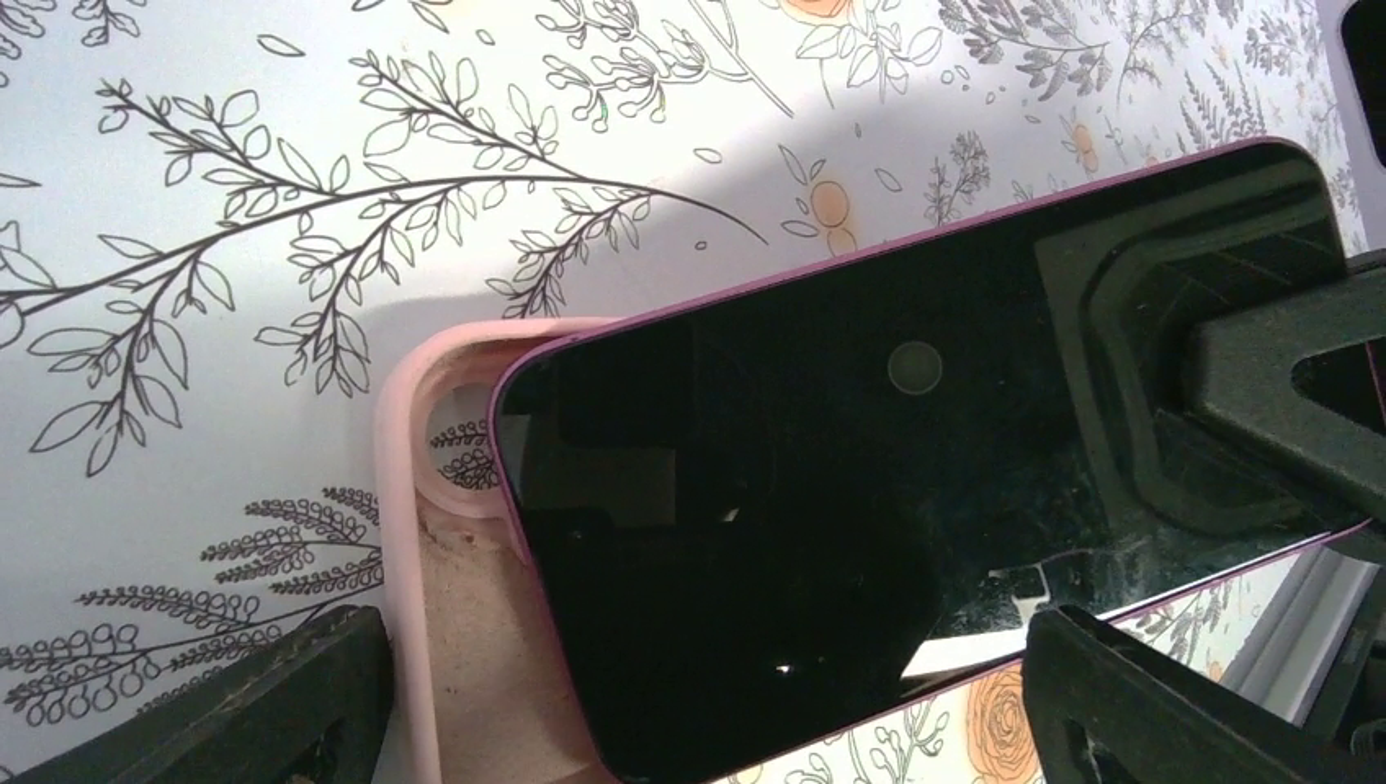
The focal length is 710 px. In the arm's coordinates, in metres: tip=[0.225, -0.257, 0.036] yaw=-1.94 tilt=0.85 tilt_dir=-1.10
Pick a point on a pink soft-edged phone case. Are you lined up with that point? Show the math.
Pink soft-edged phone case: pixel (482, 694)
Spot straight below the gripper: (661, 633)
Gap right in the image ≈ -0.020 m
Gap up in the image ≈ -0.010 m
Image right, in the arm's axes = (cos(yaw), sin(yaw)) = (cos(-1.94), sin(-1.94)) = (-0.361, -0.933)
Image up, in the arm's axes = (-sin(yaw), cos(yaw)) = (0.933, -0.361)
Move = gap right * image right + gap up * image up = -0.020 * (-0.361, -0.933) + (-0.010) * (0.933, -0.361) = (-0.002, 0.022) m
Goal = tip + move = (0.225, -0.257) + (-0.002, 0.022) = (0.223, -0.235) m
Distance to move = sqrt((-0.002)^2 + 0.022^2) = 0.022 m
Lined up (within 0.02 m)? 0.022 >= 0.02, so no
